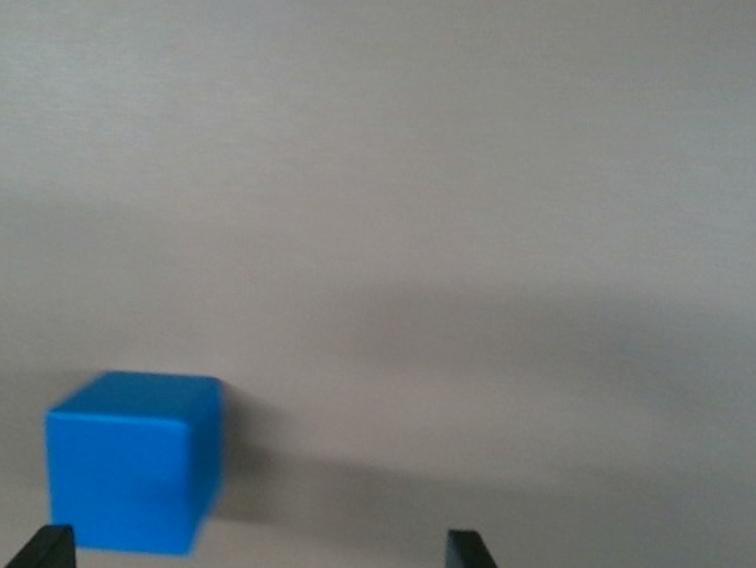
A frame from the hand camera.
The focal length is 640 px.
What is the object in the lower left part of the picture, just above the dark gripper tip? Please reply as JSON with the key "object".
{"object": "blue cube"}
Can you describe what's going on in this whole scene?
A solid blue cube sits on a plain, greyish surface toward the lower left of the view. Two dark gripper tips poke in along the bottom edge, and soft shadows stretch across the otherwise empty surface. The picture is slightly blurry and dimly lit.
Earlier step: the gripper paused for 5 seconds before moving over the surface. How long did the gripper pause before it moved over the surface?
The gripper paused for 5 seconds.
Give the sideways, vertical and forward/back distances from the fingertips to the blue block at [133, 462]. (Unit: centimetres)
left by 4.7 centimeters, up by 0.6 centimeters, forward by 4.6 centimeters
